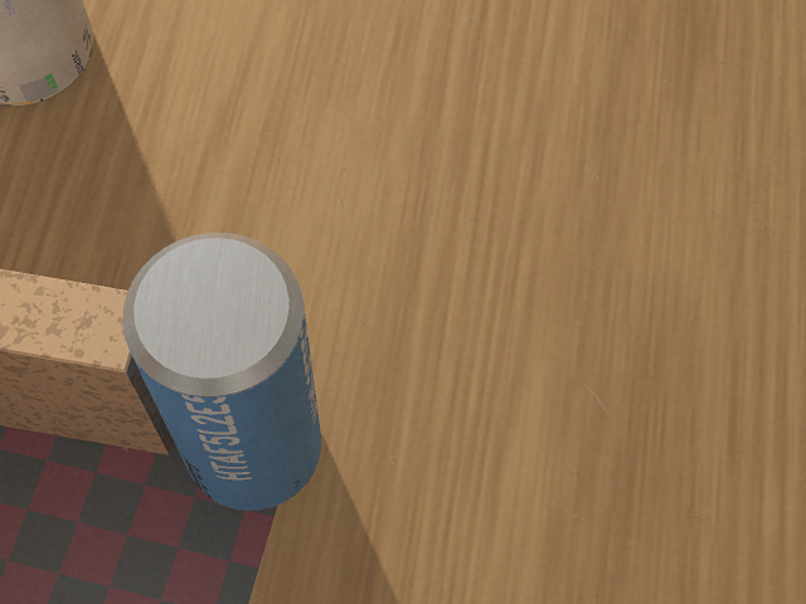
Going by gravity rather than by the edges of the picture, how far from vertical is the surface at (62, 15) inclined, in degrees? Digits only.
0
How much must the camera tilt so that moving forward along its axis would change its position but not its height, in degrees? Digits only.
65
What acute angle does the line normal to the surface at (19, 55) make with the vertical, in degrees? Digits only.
90
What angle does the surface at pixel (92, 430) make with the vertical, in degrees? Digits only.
0
